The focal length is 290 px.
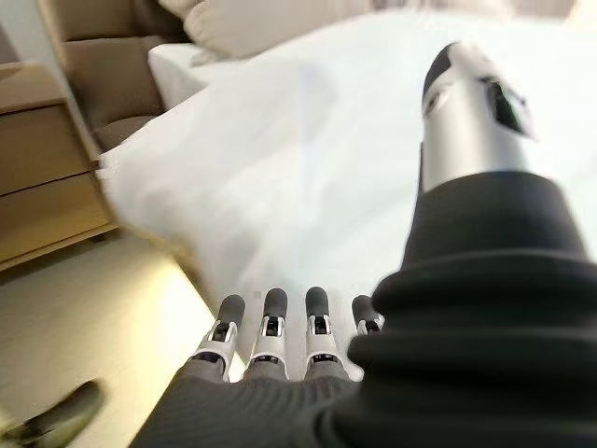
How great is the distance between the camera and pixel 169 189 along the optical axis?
242 mm

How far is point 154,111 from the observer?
0.888m

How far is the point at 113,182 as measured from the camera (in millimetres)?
258

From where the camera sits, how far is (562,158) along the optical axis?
0.720 ft
